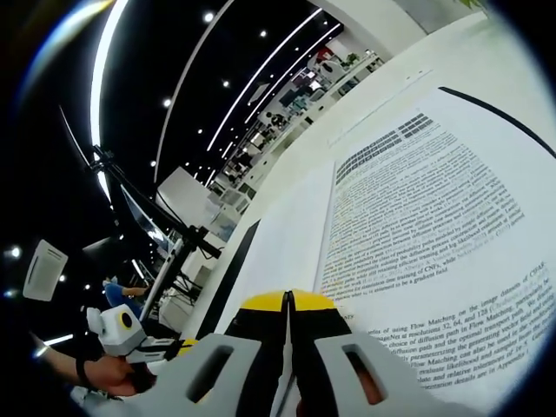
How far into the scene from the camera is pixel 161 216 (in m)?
0.540

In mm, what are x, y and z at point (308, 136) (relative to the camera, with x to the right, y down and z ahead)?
(98, -309, 700)

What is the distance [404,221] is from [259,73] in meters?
5.553

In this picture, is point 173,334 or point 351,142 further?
point 173,334

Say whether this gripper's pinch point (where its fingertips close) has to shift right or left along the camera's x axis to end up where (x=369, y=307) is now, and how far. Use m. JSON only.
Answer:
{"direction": "right", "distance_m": 0.040}

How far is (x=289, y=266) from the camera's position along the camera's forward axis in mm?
176

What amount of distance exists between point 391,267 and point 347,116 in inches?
17.49

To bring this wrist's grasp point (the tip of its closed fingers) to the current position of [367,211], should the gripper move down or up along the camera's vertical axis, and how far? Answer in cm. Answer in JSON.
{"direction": "up", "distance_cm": 6.3}

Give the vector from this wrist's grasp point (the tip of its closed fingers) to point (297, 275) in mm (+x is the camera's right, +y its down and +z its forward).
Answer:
(7, -7, 29)

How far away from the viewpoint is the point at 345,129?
36.0 cm

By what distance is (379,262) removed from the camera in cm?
9.3

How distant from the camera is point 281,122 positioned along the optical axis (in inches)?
201.96

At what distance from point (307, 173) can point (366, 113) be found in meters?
0.182

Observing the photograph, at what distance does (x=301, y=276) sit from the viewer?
0.484 ft

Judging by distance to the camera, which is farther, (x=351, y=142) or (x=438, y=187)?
(x=351, y=142)

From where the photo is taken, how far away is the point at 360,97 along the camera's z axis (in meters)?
0.453

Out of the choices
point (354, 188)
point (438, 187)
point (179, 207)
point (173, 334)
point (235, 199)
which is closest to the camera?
point (438, 187)

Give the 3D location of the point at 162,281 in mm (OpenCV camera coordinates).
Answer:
(-319, 181, 380)

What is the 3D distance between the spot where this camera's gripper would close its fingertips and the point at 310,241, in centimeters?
6.4

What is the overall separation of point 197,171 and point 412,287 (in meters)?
5.851

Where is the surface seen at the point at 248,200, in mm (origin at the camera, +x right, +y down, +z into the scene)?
(-632, -223, 3201)

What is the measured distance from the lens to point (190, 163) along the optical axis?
4.910 m

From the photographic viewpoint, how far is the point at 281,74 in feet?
16.755

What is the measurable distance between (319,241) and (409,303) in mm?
105

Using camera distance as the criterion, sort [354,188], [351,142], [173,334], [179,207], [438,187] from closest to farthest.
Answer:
[438,187] → [354,188] → [351,142] → [173,334] → [179,207]

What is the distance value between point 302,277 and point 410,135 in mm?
166

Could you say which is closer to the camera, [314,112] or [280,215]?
[280,215]
